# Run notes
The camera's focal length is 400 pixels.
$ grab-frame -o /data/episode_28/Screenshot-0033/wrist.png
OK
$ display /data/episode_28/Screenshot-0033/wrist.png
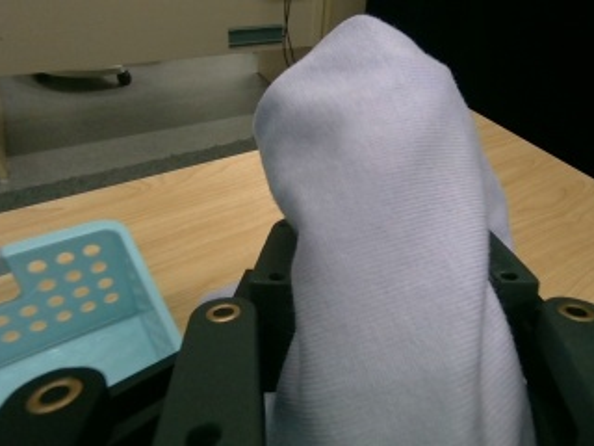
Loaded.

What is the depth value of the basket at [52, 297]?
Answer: 276 millimeters
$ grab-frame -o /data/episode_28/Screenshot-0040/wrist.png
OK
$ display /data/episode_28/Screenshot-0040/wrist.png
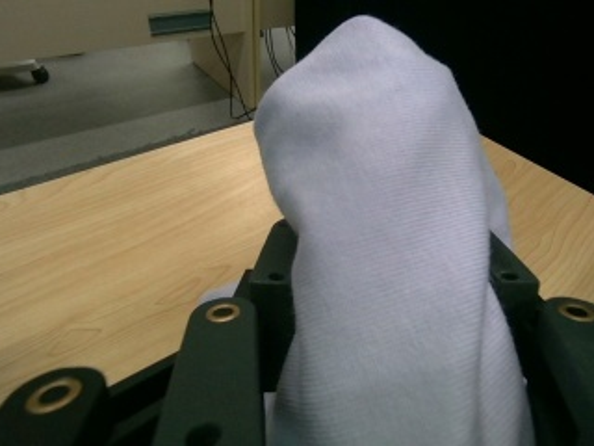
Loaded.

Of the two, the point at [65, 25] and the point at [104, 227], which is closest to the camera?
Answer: the point at [104, 227]
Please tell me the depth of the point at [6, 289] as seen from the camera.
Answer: 307 millimeters
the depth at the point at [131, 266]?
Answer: 327 millimeters
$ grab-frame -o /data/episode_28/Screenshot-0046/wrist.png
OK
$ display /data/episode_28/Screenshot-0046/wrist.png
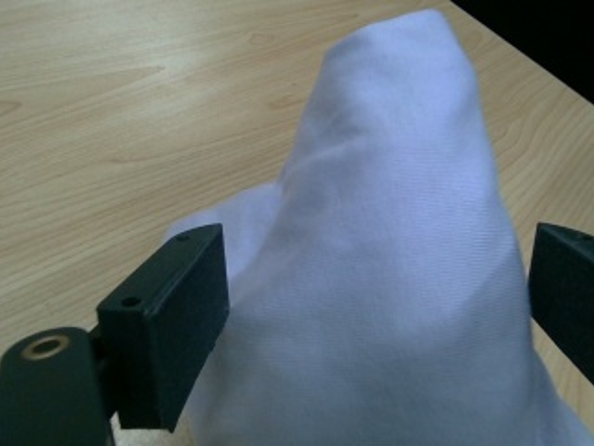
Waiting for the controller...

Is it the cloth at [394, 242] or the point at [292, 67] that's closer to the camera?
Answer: the cloth at [394, 242]
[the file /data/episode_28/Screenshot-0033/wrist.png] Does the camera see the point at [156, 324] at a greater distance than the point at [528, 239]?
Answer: no
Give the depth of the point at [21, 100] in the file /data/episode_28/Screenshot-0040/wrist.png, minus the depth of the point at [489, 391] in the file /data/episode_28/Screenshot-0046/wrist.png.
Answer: 1582 millimeters
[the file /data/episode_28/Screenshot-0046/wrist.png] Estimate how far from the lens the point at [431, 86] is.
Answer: 92 millimeters
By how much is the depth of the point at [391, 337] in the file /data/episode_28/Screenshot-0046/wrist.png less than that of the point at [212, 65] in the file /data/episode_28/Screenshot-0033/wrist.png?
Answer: 2076 millimeters
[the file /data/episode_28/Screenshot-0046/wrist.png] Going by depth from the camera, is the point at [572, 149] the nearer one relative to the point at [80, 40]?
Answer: no
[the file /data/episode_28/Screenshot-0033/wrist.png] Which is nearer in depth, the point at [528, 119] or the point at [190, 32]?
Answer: the point at [528, 119]
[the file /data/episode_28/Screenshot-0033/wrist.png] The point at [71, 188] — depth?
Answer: 1340 millimeters
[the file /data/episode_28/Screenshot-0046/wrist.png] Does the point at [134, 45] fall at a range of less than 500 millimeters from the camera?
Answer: yes
